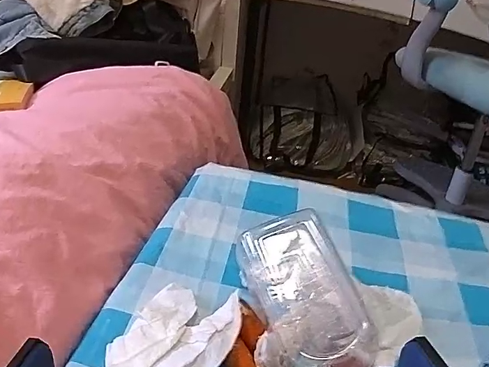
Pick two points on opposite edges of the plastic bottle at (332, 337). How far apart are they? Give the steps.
Real span ~ 5.6 cm
Edge pixels: (281, 358), (372, 321)
Span in pixels = sqrt((372 - 281)**2 + (358 - 321)**2) = 98 px
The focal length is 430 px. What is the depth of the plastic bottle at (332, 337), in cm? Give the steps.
Depth = focal length * real span / span in pixels = 430 * 5.6 / 98 = 24.6 cm
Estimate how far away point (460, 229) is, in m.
0.44
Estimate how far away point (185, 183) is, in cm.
48.9
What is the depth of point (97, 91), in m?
0.56
